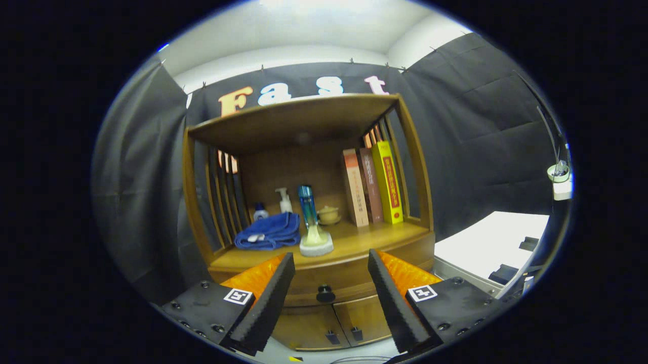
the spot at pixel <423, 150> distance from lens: 1.107 m
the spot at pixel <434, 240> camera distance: 0.330 m
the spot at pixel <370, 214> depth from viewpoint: 0.529 m
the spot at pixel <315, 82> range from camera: 1.140 m
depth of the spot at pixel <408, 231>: 0.373 m
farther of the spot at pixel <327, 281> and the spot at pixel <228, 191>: the spot at pixel <228, 191>
